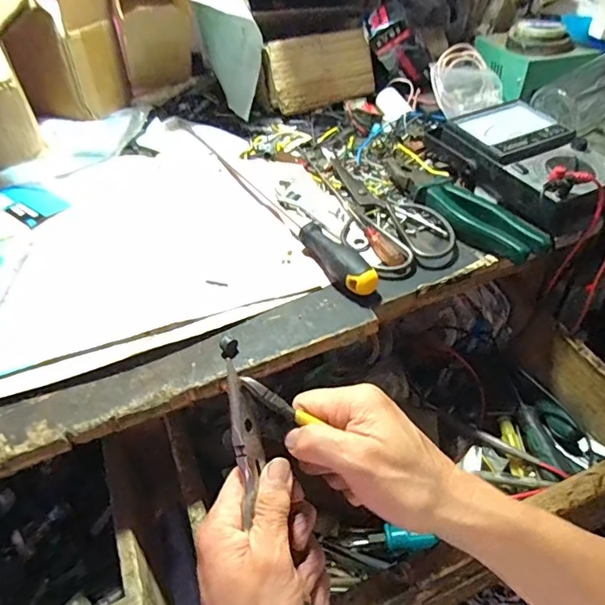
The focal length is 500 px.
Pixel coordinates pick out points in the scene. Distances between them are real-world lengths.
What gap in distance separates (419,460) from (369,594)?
4.56 inches

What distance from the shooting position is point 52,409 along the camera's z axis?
35.9 centimetres

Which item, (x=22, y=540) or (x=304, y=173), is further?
(x=304, y=173)

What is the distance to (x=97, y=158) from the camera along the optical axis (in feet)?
2.000

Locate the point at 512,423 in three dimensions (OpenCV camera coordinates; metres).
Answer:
(0.216, 0.125, 0.512)

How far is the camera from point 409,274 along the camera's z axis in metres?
0.451

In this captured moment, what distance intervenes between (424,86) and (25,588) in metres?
0.675

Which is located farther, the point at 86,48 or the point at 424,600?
the point at 86,48

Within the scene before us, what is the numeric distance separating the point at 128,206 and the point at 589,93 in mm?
565

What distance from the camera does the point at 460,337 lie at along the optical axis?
0.570m

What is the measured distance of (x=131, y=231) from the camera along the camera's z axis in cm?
51.0

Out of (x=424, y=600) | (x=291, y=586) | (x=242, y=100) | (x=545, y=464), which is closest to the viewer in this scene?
(x=291, y=586)

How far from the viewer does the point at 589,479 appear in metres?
0.381

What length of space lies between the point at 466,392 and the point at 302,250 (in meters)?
0.245

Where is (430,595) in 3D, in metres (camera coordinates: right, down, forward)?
(0.094, 0.215, 0.365)

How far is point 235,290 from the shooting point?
0.440 metres

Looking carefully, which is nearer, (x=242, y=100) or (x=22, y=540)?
(x=22, y=540)

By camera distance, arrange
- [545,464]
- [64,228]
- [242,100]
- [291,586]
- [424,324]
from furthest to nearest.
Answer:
1. [242,100]
2. [424,324]
3. [64,228]
4. [545,464]
5. [291,586]

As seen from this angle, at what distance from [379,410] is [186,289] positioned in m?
0.214

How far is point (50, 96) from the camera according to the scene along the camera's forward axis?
645 millimetres

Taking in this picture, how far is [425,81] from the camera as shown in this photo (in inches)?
25.24

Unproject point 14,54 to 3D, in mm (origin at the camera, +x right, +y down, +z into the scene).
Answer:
(-352, -302, 606)

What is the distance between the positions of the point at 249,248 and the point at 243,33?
31.3cm
